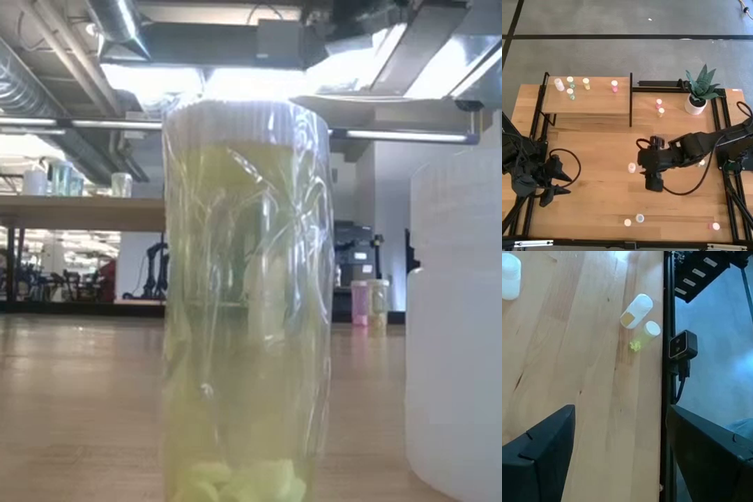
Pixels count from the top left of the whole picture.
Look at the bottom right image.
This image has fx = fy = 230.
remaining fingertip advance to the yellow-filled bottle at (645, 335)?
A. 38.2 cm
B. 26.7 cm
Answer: B.
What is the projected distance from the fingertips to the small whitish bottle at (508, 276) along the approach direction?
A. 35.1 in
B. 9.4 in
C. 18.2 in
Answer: B.
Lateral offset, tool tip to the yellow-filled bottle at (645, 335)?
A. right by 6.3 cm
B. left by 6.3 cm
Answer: A.
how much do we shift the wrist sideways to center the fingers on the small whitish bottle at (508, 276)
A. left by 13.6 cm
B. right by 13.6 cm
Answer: A.
